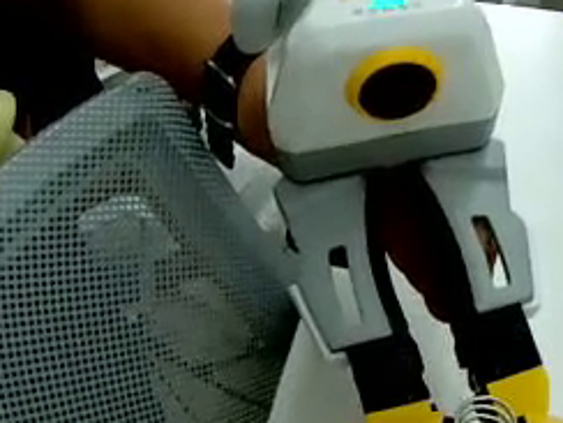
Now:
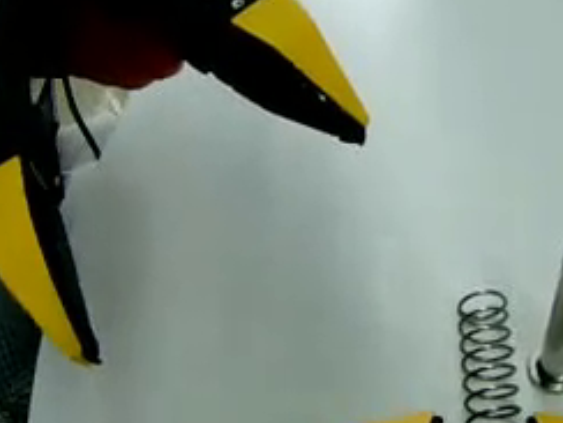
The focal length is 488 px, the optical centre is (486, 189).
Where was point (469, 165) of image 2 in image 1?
out of view
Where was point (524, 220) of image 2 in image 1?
out of view
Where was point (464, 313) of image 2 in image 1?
out of view
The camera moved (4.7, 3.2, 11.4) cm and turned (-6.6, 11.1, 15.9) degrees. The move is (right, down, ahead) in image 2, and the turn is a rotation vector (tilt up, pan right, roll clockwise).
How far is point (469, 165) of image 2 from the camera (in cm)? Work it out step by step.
Match in image 1: out of view, so can't triangulate
Depth by eye ~ 20.5 cm
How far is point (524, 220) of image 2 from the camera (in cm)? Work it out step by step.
Match in image 1: out of view, so can't triangulate
Depth by eye ~ 18.3 cm
